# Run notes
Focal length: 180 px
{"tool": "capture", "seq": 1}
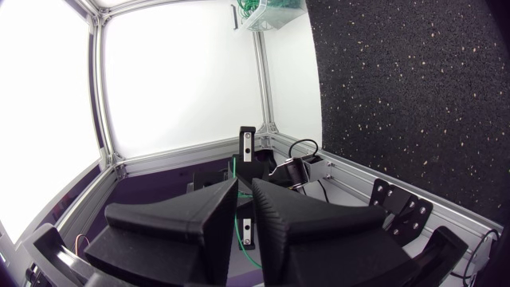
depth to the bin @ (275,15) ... 46.6 centimetres
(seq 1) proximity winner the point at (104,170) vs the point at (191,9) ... the point at (104,170)
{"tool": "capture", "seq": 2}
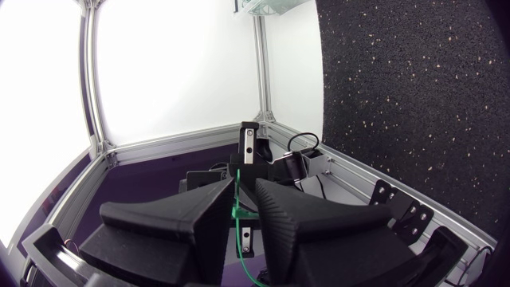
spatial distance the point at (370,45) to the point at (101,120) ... 93.6 centimetres
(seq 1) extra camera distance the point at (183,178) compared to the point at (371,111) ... 247.3 centimetres
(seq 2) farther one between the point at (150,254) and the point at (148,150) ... the point at (148,150)
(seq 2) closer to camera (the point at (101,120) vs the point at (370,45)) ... the point at (370,45)
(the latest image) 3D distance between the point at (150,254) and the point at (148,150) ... 73.4 centimetres
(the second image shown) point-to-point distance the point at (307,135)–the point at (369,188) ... 28.3 centimetres
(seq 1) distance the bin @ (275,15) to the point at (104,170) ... 83.6 centimetres
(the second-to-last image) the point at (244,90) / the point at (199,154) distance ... 35.0 centimetres
